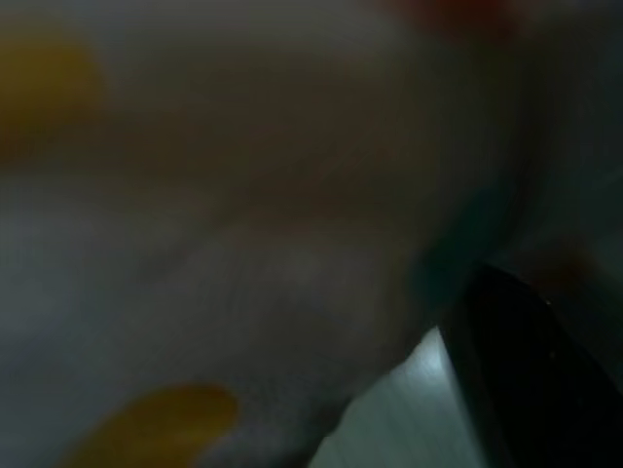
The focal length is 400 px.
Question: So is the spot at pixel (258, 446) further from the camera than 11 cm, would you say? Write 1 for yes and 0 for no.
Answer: 0

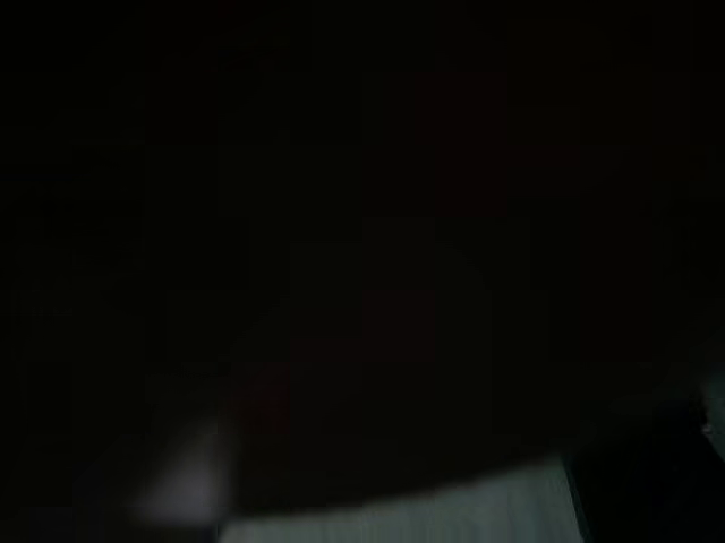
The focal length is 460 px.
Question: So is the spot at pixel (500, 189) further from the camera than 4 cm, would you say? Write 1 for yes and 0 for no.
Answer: 1

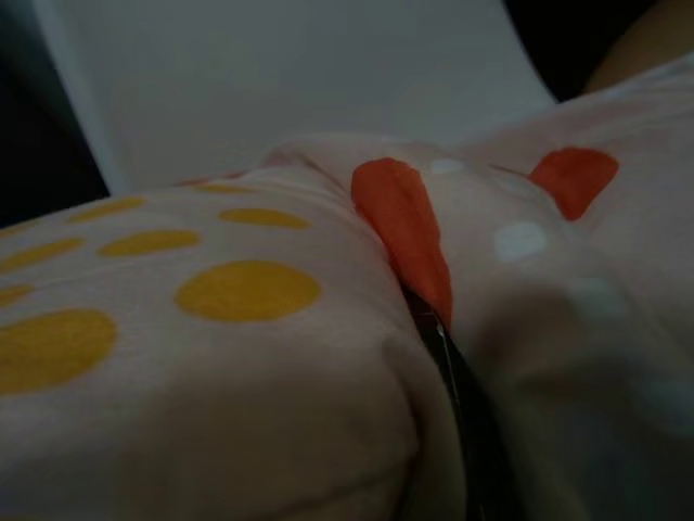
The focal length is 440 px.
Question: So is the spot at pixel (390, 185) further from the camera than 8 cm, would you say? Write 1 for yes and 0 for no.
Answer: 1

